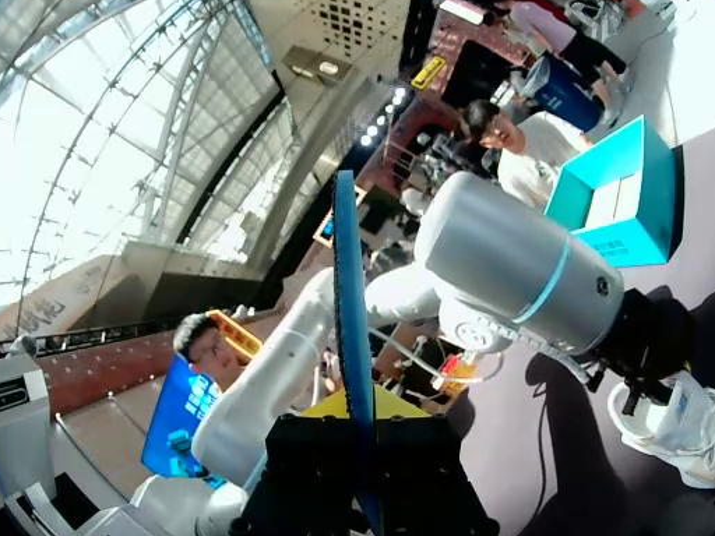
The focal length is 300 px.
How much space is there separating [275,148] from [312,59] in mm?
2229

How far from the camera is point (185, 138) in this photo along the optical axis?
158.69 inches

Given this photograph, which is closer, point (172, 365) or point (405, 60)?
point (172, 365)

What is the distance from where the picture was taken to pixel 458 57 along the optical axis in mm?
4782

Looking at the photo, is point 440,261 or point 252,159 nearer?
point 440,261

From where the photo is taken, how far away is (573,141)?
94.3cm

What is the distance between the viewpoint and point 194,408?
3.917 feet

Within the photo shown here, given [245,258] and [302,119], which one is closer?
[302,119]

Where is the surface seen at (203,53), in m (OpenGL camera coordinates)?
(-2.537, 3.532, -3.360)

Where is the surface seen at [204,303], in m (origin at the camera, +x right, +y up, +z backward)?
(-3.367, -0.755, -5.821)

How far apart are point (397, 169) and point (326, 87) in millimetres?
2548

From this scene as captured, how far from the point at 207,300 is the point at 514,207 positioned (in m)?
6.728

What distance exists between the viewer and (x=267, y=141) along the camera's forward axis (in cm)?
584.6

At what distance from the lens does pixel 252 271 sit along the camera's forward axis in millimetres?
7063

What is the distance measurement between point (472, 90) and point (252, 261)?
21.070ft

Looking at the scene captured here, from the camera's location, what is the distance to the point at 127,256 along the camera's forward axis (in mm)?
3672

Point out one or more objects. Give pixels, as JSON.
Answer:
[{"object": "insole", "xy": [345, 272]}, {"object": "shoe", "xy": [687, 425]}]

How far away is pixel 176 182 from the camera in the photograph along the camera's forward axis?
14.105 ft
